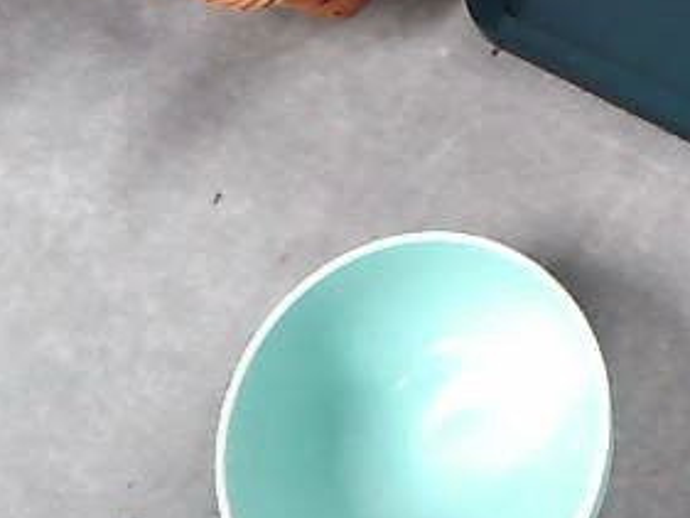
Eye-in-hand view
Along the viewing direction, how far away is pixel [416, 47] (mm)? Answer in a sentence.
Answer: The camera sees pixel [416, 47] at a depth of 429 mm.
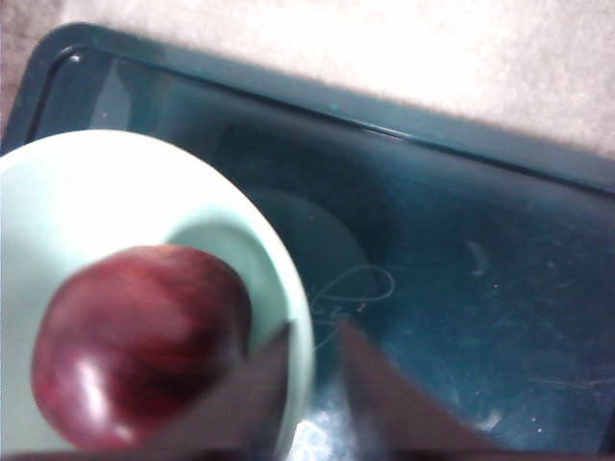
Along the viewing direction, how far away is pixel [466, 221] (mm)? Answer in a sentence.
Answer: The camera sees pixel [466, 221] at a depth of 145 mm.
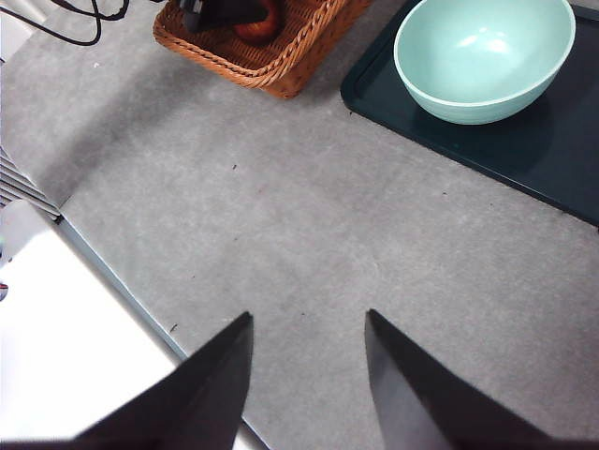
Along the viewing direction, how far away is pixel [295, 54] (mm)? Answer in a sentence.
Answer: The camera sees pixel [295, 54] at a depth of 354 mm.
